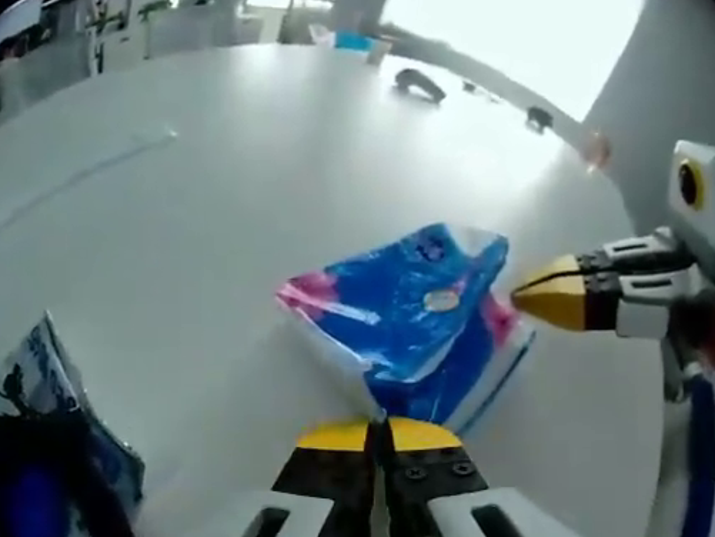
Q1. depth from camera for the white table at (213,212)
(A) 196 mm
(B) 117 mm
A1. A

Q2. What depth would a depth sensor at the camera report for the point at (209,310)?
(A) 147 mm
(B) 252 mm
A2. A

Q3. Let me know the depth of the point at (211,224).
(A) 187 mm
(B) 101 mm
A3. A

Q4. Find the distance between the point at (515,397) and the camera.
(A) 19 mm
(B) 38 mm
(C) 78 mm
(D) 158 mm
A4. D

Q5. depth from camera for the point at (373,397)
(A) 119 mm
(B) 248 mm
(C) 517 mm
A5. A

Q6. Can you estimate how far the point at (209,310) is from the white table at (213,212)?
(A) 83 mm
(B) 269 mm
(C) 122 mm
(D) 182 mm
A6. A

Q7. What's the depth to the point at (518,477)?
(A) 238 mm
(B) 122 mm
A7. B

